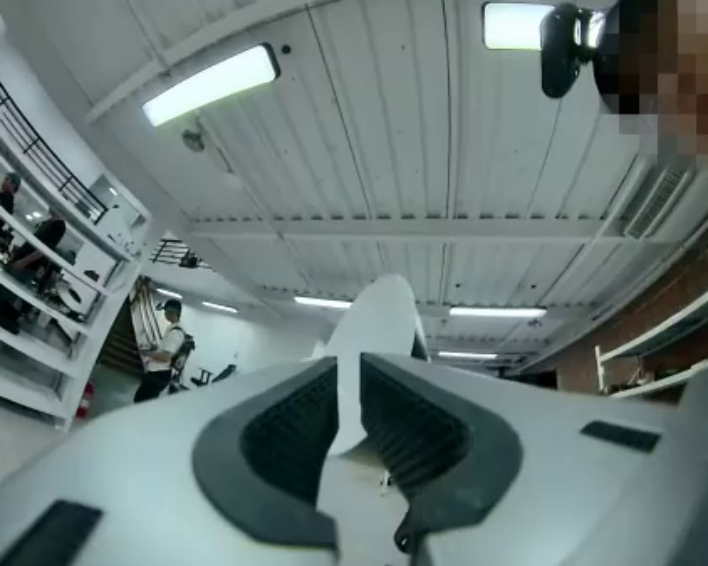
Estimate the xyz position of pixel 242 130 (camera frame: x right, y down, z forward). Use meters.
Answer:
(-0.933, -1.228, 1.744)

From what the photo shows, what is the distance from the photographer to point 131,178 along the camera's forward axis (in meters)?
2.313

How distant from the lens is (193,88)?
107.0 cm

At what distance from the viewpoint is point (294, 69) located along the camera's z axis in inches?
48.94

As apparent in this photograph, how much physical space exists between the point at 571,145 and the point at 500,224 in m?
0.920

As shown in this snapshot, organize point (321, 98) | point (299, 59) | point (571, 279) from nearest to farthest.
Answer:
point (299, 59)
point (321, 98)
point (571, 279)

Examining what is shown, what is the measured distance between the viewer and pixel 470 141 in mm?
1521

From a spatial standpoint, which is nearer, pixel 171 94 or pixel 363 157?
pixel 171 94

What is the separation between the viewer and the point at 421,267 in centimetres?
318.0

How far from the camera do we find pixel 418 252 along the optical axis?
2896 mm

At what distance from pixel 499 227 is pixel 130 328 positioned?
732.3 centimetres

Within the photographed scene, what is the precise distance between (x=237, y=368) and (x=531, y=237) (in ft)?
18.938

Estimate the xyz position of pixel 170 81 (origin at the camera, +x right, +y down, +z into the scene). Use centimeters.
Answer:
(-138.7, -142.3, 125.2)

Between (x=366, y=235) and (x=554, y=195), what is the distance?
174.2 centimetres

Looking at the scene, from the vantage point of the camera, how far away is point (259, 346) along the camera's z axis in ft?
18.022

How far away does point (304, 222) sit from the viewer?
2669 mm

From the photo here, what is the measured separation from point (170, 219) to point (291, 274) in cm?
202.0

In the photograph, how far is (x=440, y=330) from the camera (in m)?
5.367

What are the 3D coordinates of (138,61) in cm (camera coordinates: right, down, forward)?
(-176.1, -167.0, 115.7)

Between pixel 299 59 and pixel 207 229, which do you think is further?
pixel 207 229

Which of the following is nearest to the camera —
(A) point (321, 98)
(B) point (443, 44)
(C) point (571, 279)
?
(B) point (443, 44)

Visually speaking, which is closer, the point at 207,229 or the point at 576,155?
the point at 576,155

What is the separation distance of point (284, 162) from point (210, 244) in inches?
94.64
